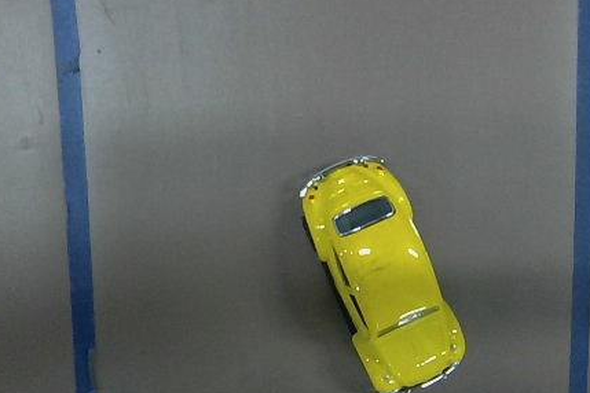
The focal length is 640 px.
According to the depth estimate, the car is 26.8 cm from the camera.
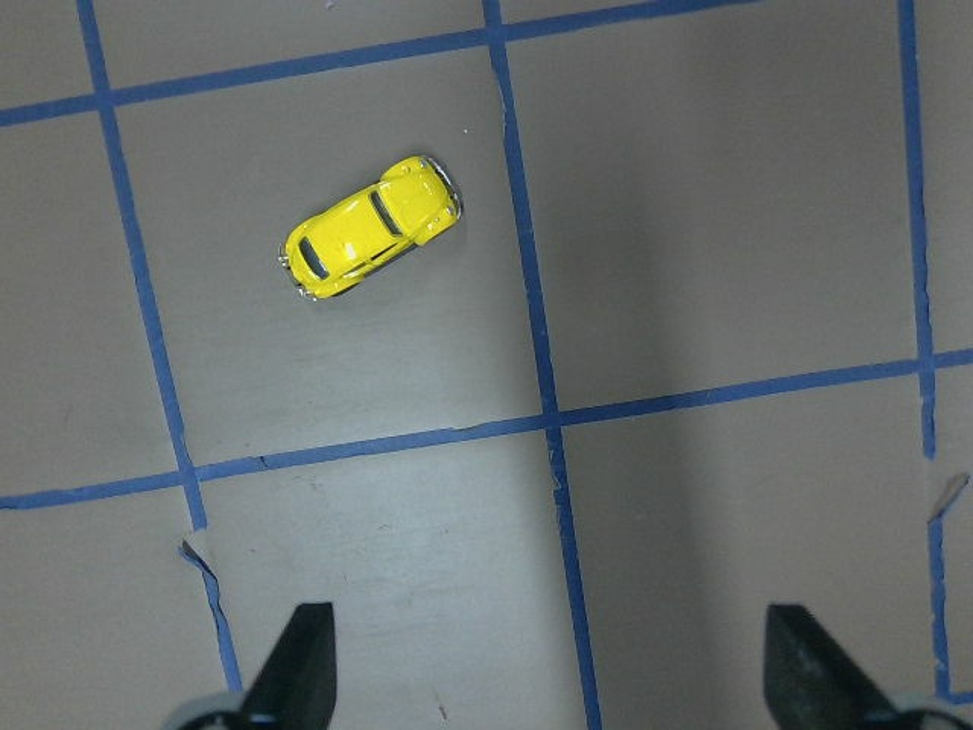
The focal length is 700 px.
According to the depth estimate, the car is 41.0 cm from the camera.
